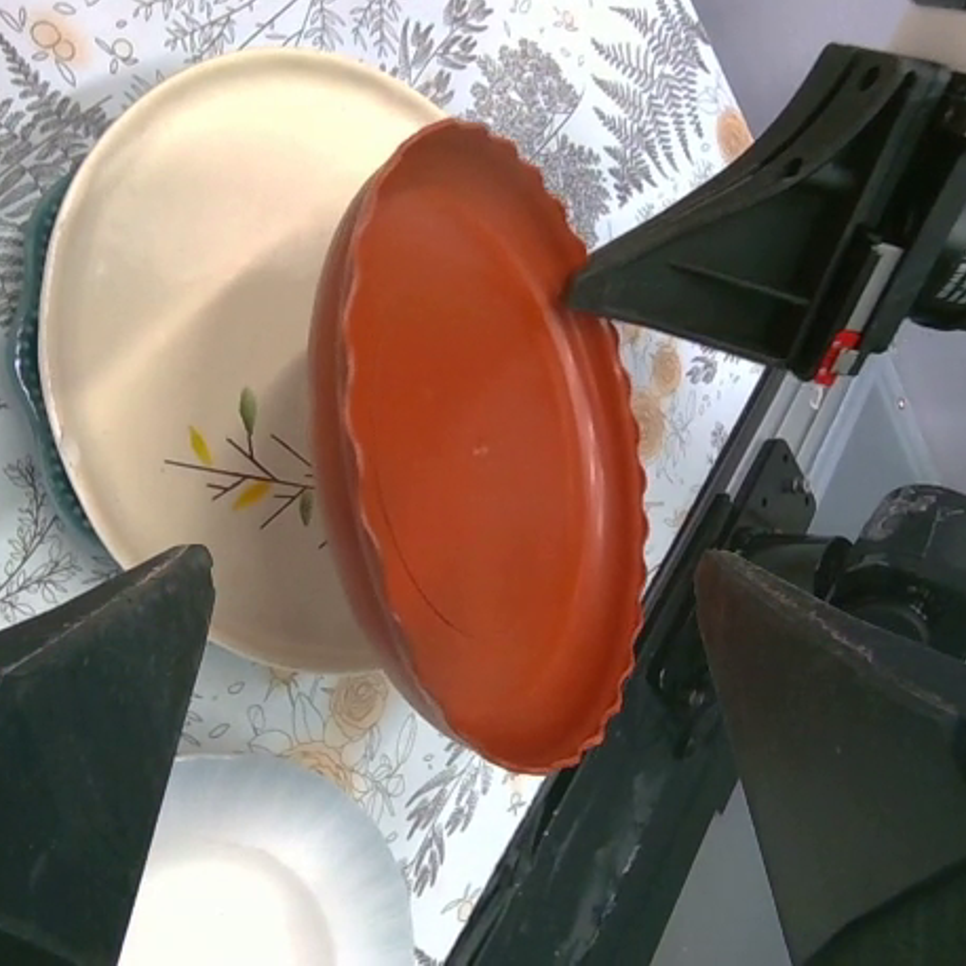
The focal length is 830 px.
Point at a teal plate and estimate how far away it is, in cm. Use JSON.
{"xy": [24, 353], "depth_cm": 23.5}
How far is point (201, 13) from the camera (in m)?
0.29
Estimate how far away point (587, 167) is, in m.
0.43
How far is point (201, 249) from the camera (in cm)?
25.1
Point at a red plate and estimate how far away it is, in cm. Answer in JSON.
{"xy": [473, 429], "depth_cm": 23.8}
